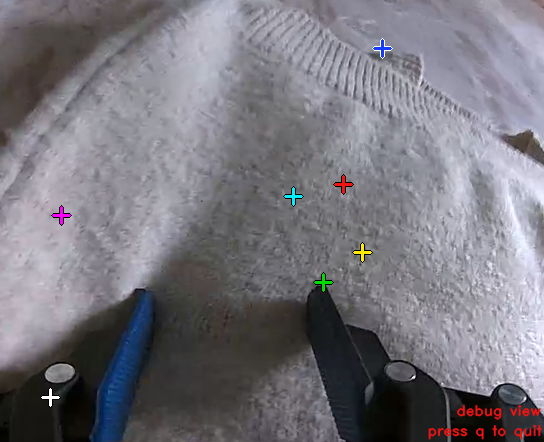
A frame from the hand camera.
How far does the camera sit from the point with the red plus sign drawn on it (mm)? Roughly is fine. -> 158
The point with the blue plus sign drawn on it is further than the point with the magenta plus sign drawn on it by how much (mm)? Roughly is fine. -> 162
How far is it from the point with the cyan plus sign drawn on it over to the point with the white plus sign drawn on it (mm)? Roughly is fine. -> 110
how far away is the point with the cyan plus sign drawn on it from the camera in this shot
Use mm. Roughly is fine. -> 149
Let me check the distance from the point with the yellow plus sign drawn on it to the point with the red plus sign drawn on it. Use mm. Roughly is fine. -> 29
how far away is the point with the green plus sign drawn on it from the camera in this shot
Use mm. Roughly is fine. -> 134
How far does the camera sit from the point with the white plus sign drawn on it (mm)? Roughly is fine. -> 60
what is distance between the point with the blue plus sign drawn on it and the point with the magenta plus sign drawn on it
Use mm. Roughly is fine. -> 254
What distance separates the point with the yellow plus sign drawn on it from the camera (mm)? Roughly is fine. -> 145
